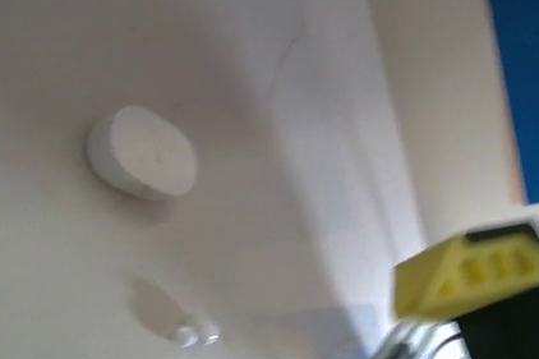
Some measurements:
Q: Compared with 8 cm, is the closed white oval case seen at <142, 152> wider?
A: No
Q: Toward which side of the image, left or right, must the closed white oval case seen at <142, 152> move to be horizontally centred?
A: Right
